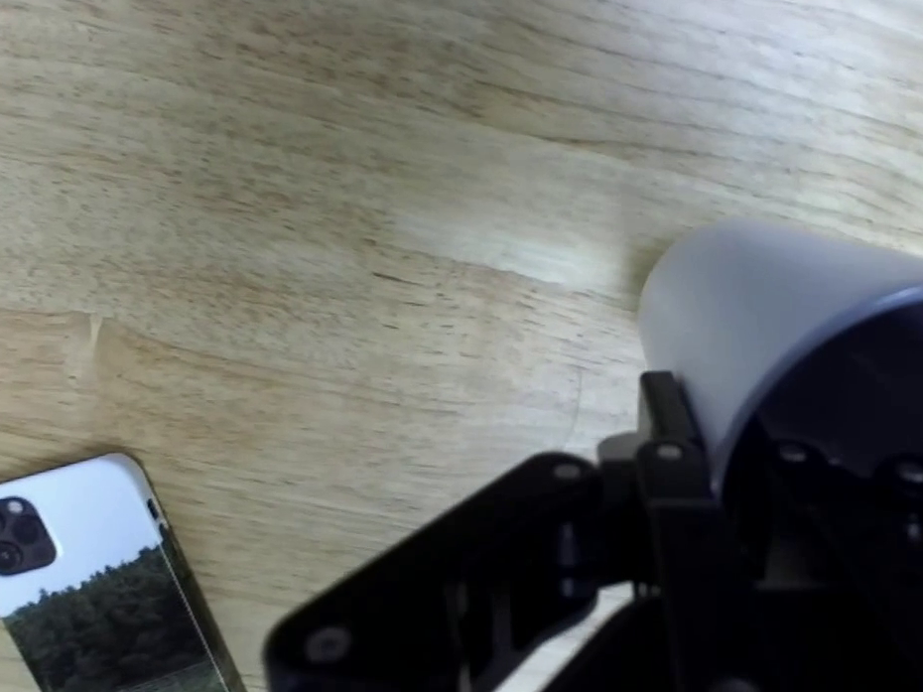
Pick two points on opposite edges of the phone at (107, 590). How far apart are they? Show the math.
Actual size ≈ 7.6 cm
Endpoints: (12, 636), (180, 556)
Size in the image = √((180 - 12)² + (636 - 556)²) = 186 px
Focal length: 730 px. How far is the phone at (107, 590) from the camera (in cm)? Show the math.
Distance = focal length × actual size / size in the image = 730 × 7.6 / 186 = 29.8 cm
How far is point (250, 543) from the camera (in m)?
0.301
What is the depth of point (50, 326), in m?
0.274
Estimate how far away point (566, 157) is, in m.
0.269
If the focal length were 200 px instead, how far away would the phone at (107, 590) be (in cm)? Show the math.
Distance = focal length × actual size / size in the image = 200 × 7.6 / 186 = 8.2 cm
